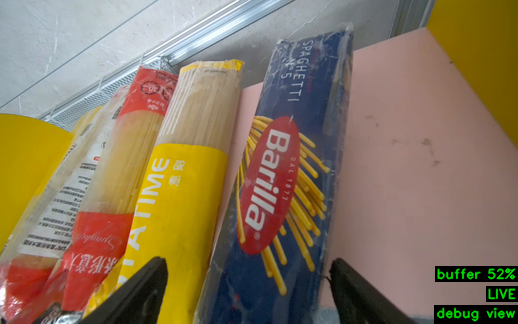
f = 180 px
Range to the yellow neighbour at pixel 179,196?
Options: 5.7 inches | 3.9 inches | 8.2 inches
5.7 inches
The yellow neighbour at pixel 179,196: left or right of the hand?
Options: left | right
left
